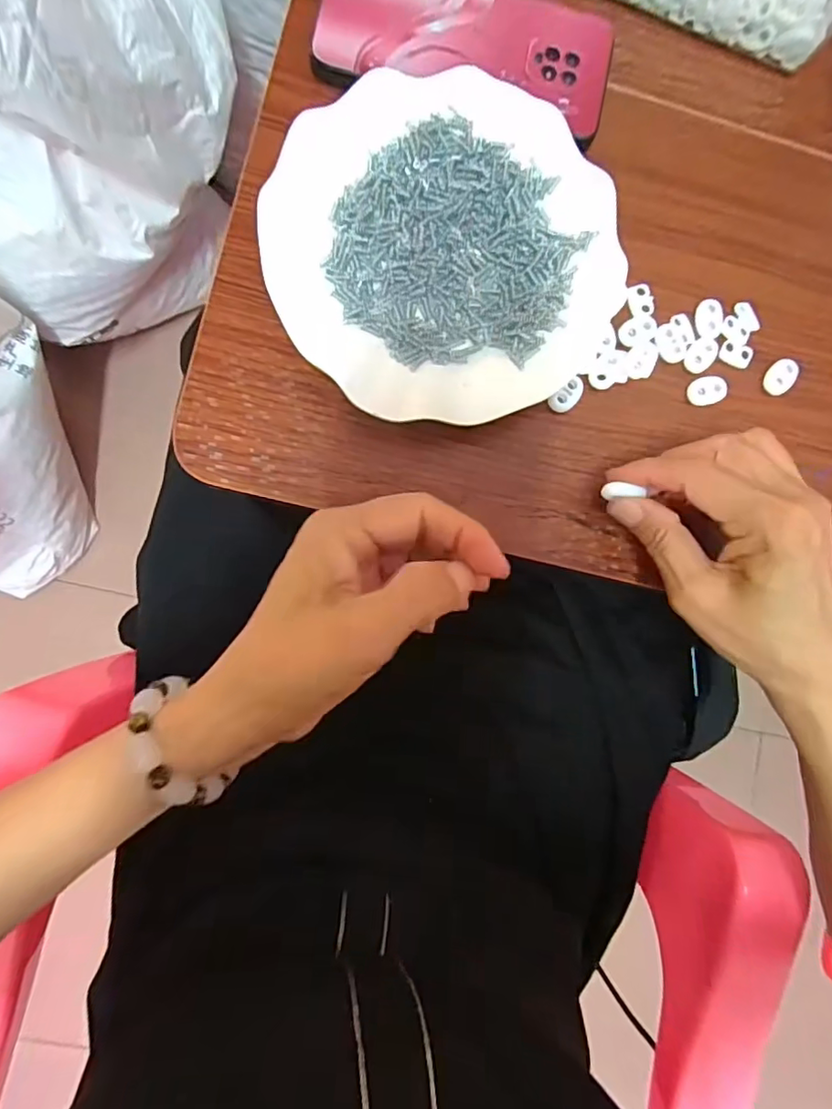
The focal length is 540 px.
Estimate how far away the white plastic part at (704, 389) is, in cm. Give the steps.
Edge pixels: (685, 391), (727, 391)
Physical size ≈ 2.4 cm
Size in pixels = 727 − 685 = 42 px
Distance = focal length × physical size ÷ size in pixels = 540 × 2.4 ÷ 42 = 30.9 cm
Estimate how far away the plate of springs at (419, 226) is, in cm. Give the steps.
Edge pixels: (260, 263), (628, 263)
Physical size ≈ 19.8 cm
Size in pixels = 628 − 260 = 368 px
Distance = focal length × physical size ÷ size in pixels = 540 × 19.8 ÷ 368 = 29.1 cm
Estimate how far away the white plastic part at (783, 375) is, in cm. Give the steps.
Edge pixels: (781, 358), (781, 396)
Physical size ≈ 2.2 cm
Size in pixels = 396 − 358 = 38 px
Distance = focal length × physical size ÷ size in pixels = 540 × 2.2 ÷ 38 = 31.3 cm
